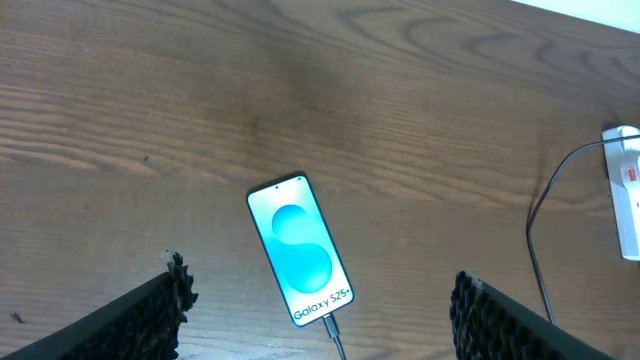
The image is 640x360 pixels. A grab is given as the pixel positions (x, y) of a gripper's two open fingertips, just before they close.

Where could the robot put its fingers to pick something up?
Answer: [[265, 268], [334, 229]]

